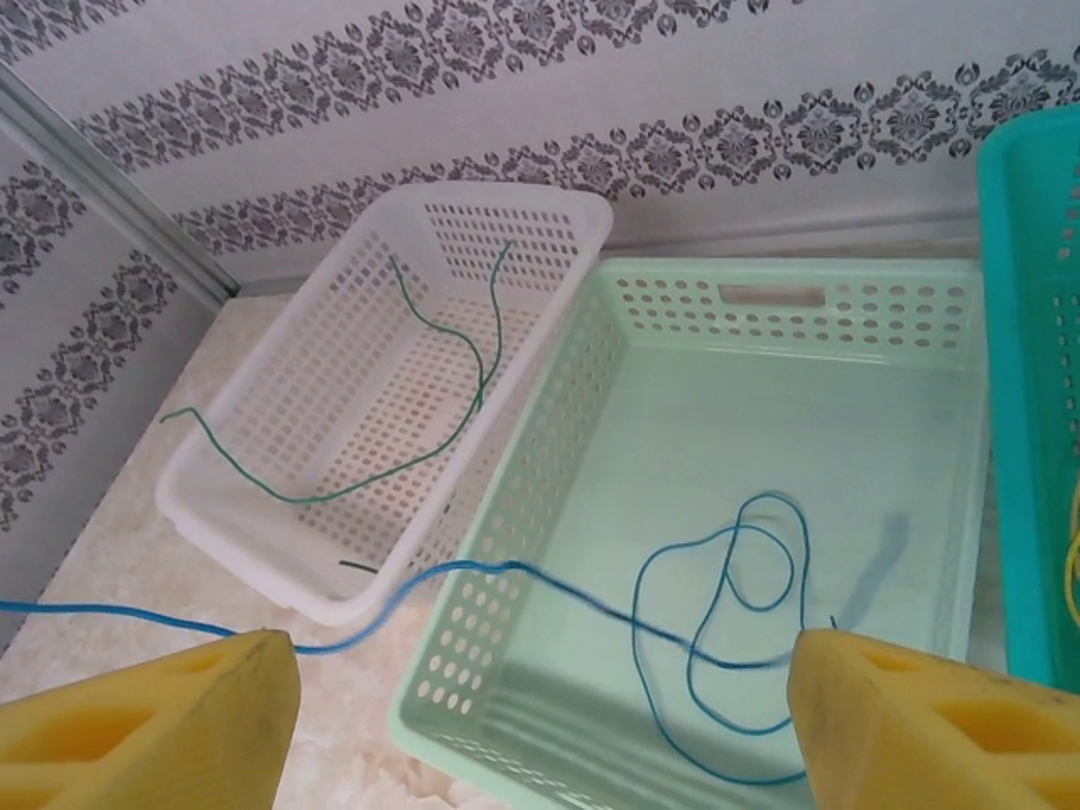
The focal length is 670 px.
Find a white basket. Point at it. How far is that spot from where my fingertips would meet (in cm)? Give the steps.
Where the fingertips would meet: at (544, 663), depth ≈ 9.3 cm
White basket: at (350, 388), depth ≈ 61.0 cm
Ahead = object depth - fingertip depth = 61.0 - 9.3 = 51.7 cm
Right of the fingertips ≈ -17.5 cm
Down from the fingertips ≈ -5.7 cm
Total distance = sqrt(ahead^2 + right^2 + down^2) = sqrt(51.7^2 + (-17.5)^2 + (-5.7)^2) = 54.9 cm
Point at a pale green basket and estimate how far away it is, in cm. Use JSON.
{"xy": [706, 383], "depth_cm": 48.3}
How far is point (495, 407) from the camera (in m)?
0.41
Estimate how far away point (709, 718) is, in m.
0.36
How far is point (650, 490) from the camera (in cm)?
45.4
